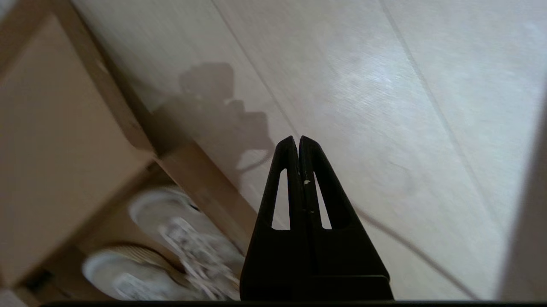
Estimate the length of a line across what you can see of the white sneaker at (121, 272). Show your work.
Physical size: about 16.8 cm
Endpoints: (83, 272), (181, 272)
Size in pixels = 181 - 83 = 98 px
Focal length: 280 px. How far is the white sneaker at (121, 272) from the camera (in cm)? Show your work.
Depth = focal length * physical size / size in pixels = 280 * 16.8 / 98 = 48.0 cm
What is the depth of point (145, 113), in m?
0.457
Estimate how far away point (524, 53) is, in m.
0.388
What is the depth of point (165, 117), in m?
0.456
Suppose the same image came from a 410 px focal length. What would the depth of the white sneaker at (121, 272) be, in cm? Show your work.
Depth = focal length * physical size / size in pixels = 410 * 16.8 / 98 = 70.3 cm
